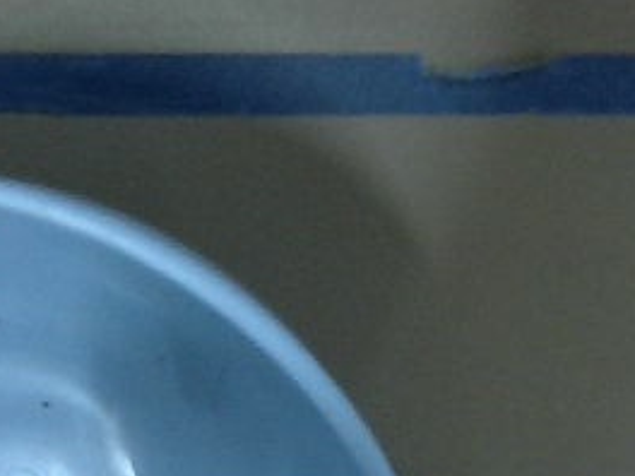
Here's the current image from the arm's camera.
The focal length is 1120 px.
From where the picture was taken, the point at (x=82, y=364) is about 7in away.
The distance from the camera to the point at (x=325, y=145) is 7in.
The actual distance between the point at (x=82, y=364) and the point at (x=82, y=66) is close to 2in.
